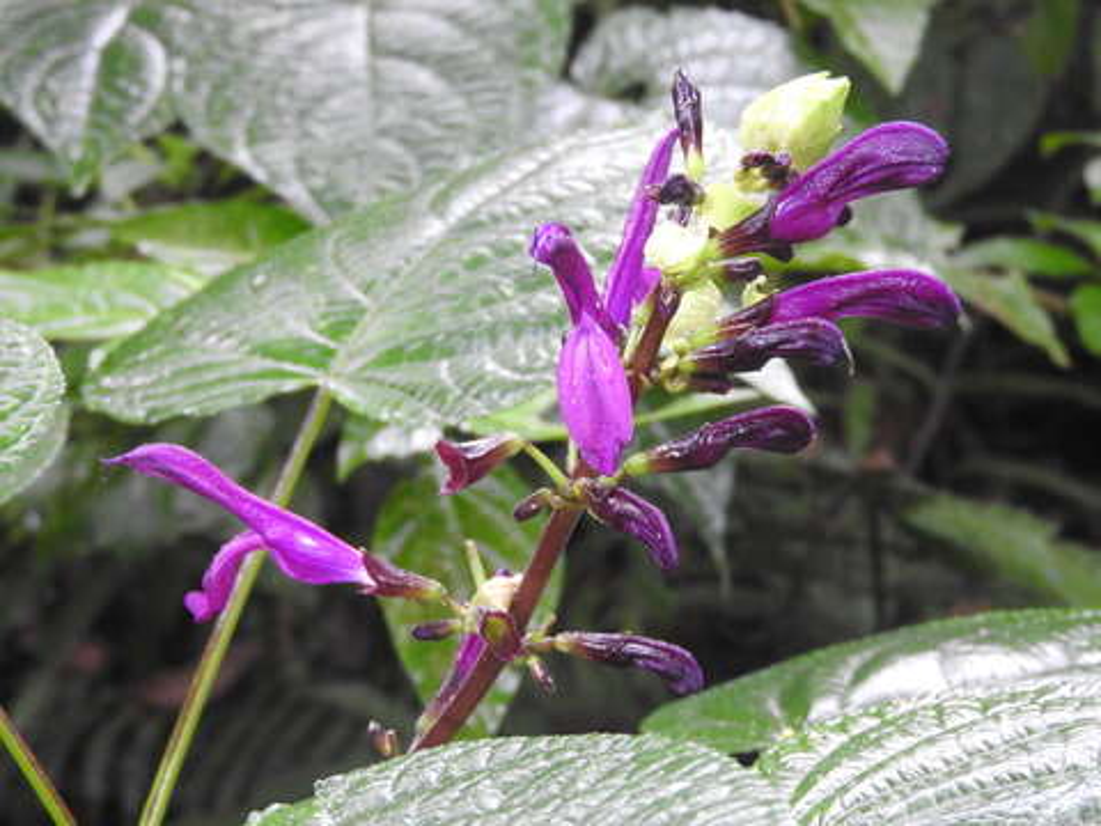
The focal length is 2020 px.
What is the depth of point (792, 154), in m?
0.204
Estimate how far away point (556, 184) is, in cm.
27.6
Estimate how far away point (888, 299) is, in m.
0.205
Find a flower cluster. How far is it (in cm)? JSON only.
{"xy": [636, 356], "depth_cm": 20.4}
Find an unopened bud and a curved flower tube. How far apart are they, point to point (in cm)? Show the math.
Unopened bud: pixel (797, 118), depth ≈ 20.2 cm
Curved flower tube: pixel (269, 533), depth ≈ 20.8 cm
Difference across the image ≈ 6.8 cm
Depth difference = 20.8 - 20.2 = 0.6 cm
Straight-line distance = √(difference across the image² + depth difference²) = √(6.8² + 0.6²) = 6.8 cm
